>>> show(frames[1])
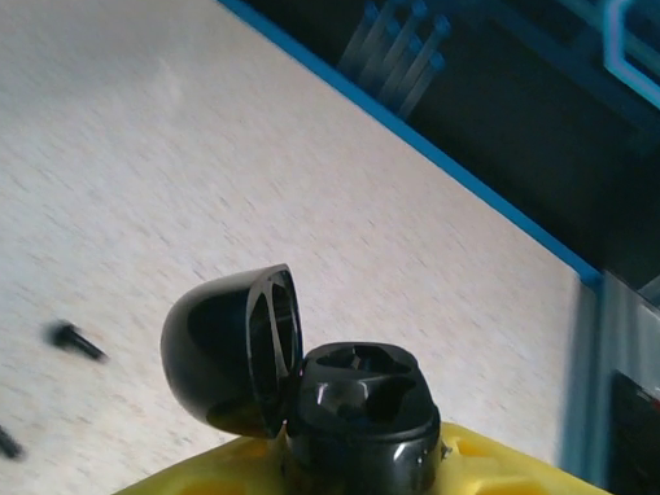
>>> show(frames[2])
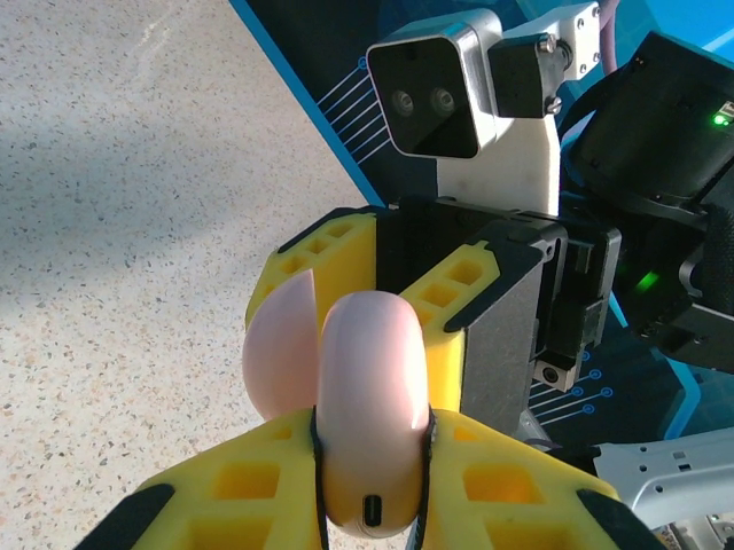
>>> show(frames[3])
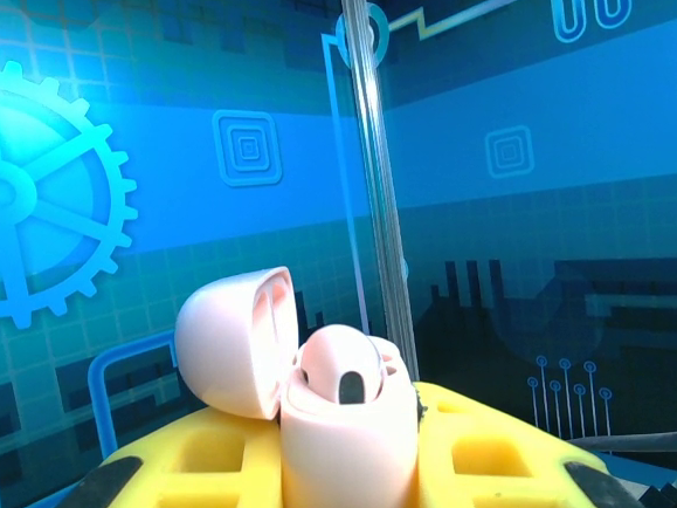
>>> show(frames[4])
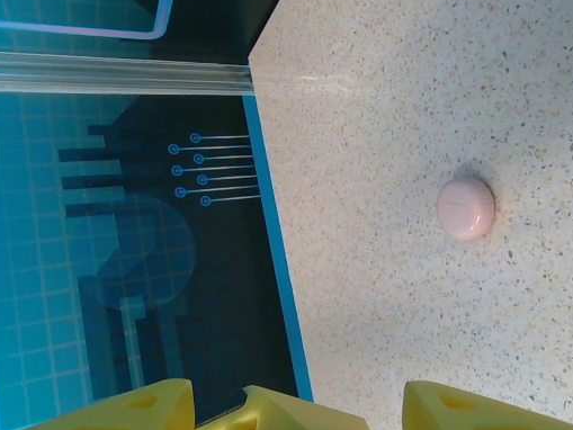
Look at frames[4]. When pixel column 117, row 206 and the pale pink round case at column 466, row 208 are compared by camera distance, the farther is pixel column 117, row 206.
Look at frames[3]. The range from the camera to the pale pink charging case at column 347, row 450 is 0.064m.
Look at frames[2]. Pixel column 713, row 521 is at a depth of 0.513m.
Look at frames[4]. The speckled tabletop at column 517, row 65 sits 0.302m from the camera.
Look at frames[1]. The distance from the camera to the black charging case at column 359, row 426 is 0.065m.
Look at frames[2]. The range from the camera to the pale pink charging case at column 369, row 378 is 0.075m.
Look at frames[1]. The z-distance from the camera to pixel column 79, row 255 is 0.344m.
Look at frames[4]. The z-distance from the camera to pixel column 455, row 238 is 0.342m.
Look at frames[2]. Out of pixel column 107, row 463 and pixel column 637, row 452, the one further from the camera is pixel column 637, row 452.
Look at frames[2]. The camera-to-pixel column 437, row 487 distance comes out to 0.069m.
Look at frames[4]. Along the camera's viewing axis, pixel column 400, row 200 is 0.424m out.
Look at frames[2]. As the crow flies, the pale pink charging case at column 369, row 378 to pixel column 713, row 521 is 0.653m.
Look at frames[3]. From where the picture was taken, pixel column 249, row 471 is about 0.065m away.
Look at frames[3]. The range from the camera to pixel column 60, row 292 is 0.520m.
